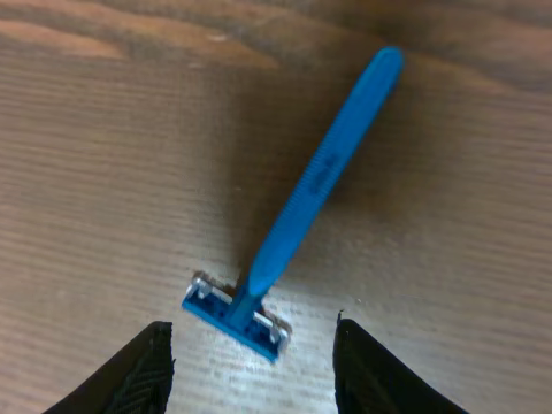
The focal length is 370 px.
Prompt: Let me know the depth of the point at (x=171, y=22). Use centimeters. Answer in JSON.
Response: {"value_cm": 13.8}

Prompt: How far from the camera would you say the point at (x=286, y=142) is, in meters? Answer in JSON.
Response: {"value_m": 0.138}

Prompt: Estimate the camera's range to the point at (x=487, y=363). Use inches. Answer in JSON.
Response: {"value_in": 5.5}

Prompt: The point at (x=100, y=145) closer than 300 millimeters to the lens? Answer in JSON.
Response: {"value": true}

